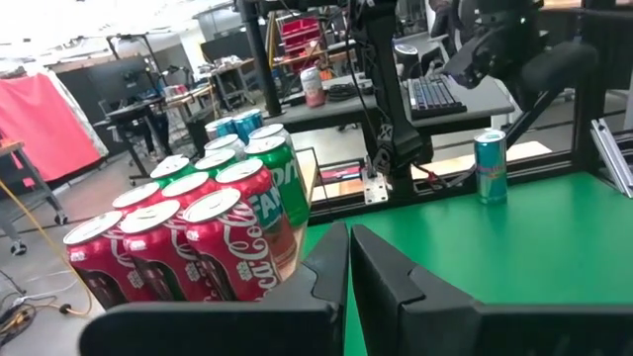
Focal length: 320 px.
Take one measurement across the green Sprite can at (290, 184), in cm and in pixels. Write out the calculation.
Real span ≈ 12.5 cm
Edge pixels: (261, 139), (309, 215)
Apparent span = √((309 - 261)² + (215 - 139)²) = 90 px
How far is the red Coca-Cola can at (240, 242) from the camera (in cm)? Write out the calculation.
Real span ≈ 6.0 cm
Edge pixels: (202, 265), (262, 230)
Apparent span = √((262 - 202)² + (265 - 230)²) = 69 px
Depth = focal length × real span / apparent span = 320 × 6.0 / 69 = 27.8 cm
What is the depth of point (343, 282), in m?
0.067
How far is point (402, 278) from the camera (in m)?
0.067
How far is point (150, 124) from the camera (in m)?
3.595
